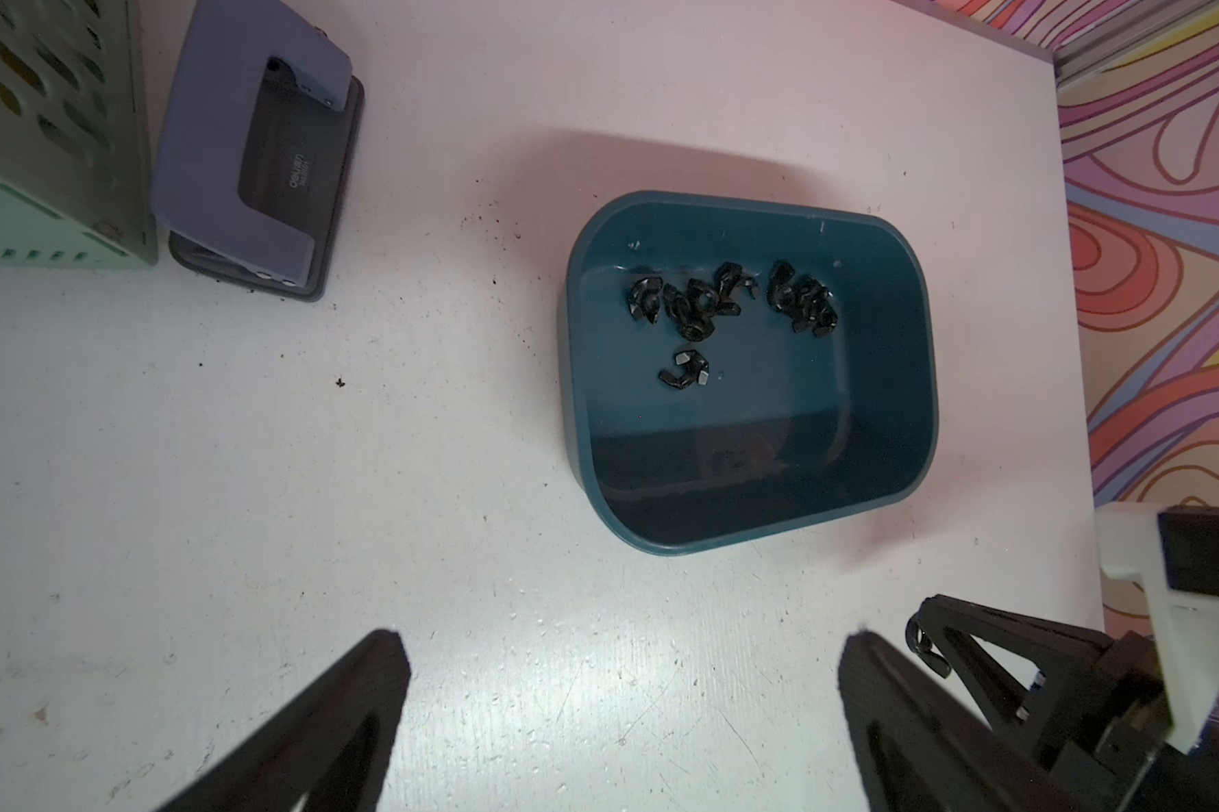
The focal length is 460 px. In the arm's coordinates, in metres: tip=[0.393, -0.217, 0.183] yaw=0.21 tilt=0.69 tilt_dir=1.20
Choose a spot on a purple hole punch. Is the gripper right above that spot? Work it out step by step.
Purple hole punch: at (260, 151)
Spot straight below the gripper: (494, 526)
Gap right in the image ≈ -0.107 m
Gap up in the image ≈ 0.162 m
Image right, in the arm's axes = (cos(yaw), sin(yaw)) = (cos(0.21), sin(0.21)) = (0.978, 0.208)
Image up, in the arm's axes = (-sin(yaw), cos(yaw)) = (-0.208, 0.978)
Move = gap right × image right + gap up × image up = -0.107 × (0.978, 0.208) + 0.162 × (-0.208, 0.978) = (-0.138, 0.136) m
Target = tip + move = (0.393, -0.217) + (-0.138, 0.136) = (0.255, -0.081) m
Length of the move = √((-0.138)² + 0.136²) = 0.194 m
Lined up (within 0.02 m)? 0.194 ≥ 0.02, so no
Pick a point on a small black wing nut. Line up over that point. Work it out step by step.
Small black wing nut: at (924, 643)
Spot straight below the gripper: (494, 526)
Gap right in the image ≈ 0.270 m
Gap up in the image ≈ -0.084 m
Image right, in the arm's axes = (cos(yaw), sin(yaw)) = (cos(0.21), sin(0.21)) = (0.978, 0.208)
Image up, in the arm's axes = (-sin(yaw), cos(yaw)) = (-0.208, 0.978)
Move = gap right × image right + gap up × image up = 0.270 × (0.978, 0.208) + (-0.084) × (-0.208, 0.978) = (0.282, -0.026) m
Target = tip + move = (0.393, -0.217) + (0.282, -0.026) = (0.675, -0.243) m
Length of the move = √(0.282² + (-0.026)²) = 0.283 m
Already lined up (within 0.02 m)? 0.283 ≥ 0.02, so no
